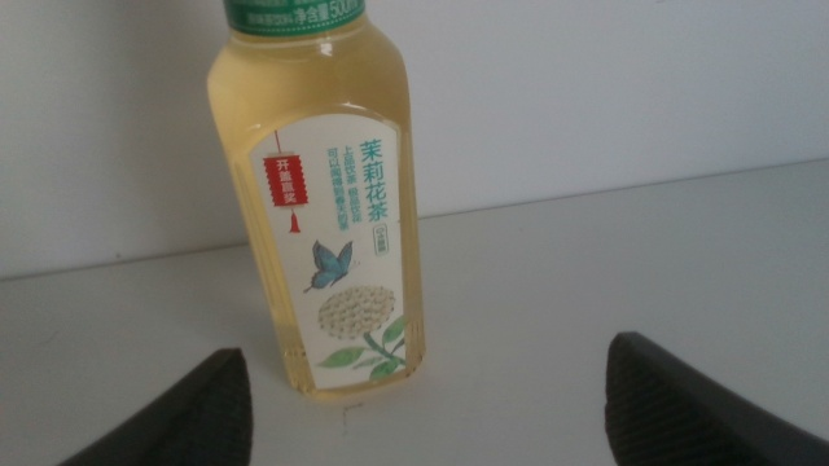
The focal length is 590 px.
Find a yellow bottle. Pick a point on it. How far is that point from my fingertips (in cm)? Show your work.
Where the fingertips would meet: pixel (433, 385), depth ≈ 11.9 cm
Yellow bottle: pixel (330, 221), depth ≈ 20.7 cm
Ahead = object depth - fingertip depth = 20.7 - 11.9 = 8.8 cm
Right of the fingertips ≈ -3.3 cm
Down from the fingertips ≈ -3.5 cm
Straight-line distance = sqrt(ahead^2 + right^2 + down^2) = sqrt(8.8^2 + (-3.3)^2 + (-3.5)^2) = 10.0 cm
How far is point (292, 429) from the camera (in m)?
0.246
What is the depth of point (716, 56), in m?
0.319
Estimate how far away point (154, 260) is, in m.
0.333
